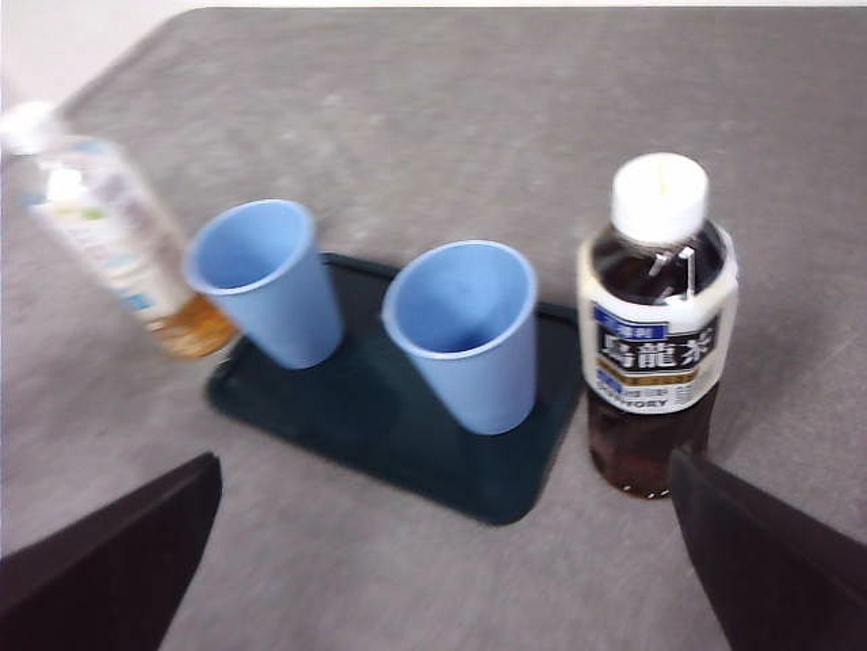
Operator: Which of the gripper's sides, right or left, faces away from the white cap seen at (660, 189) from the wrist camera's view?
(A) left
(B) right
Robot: A
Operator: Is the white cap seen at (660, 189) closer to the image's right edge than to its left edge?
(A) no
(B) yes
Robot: B
